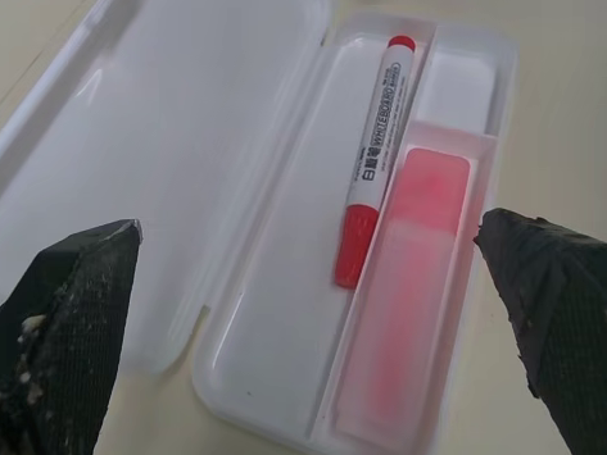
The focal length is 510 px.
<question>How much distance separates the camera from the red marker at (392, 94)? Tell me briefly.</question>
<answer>About 22.4 centimetres.</answer>
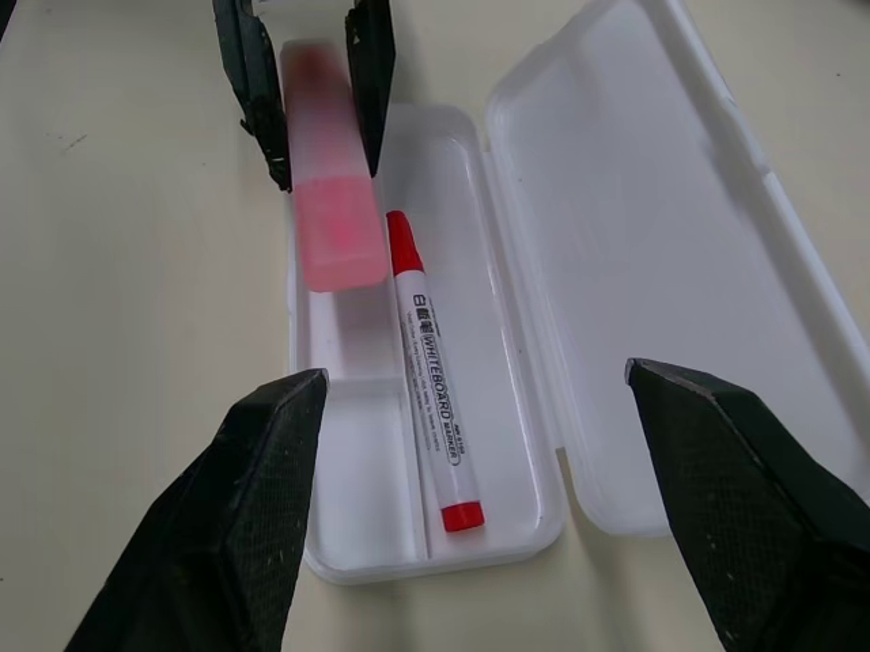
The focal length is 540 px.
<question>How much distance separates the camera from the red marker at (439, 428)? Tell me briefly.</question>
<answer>About 18.1 centimetres.</answer>
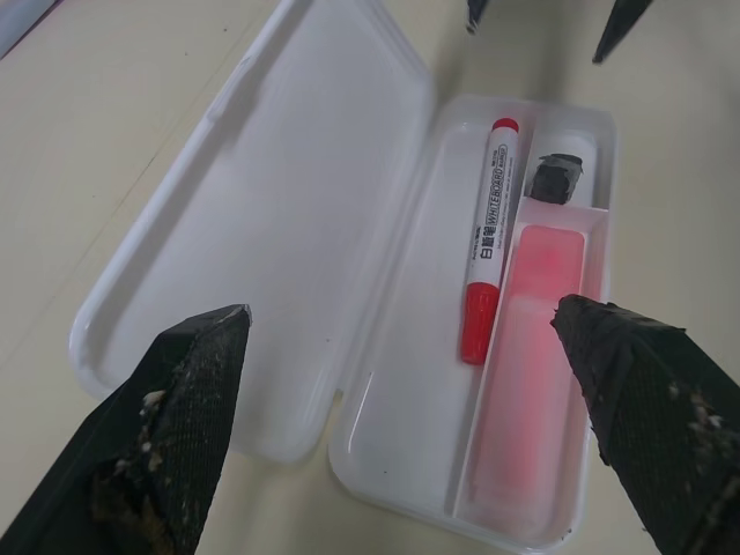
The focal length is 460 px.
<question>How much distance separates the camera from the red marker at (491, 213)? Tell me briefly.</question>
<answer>About 20.1 centimetres.</answer>
